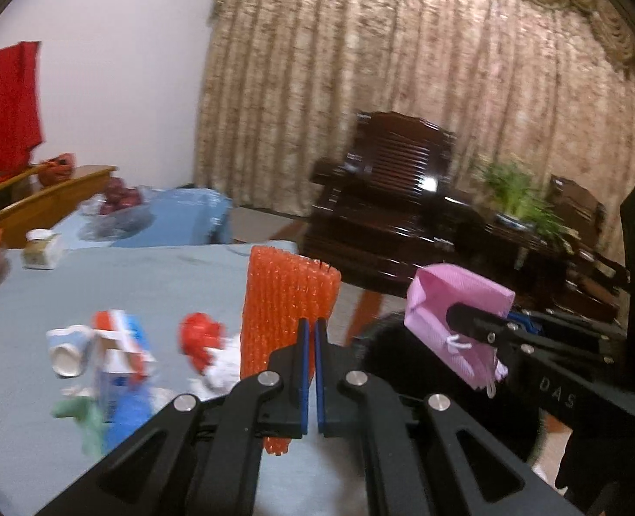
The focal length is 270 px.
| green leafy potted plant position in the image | 521,195 |
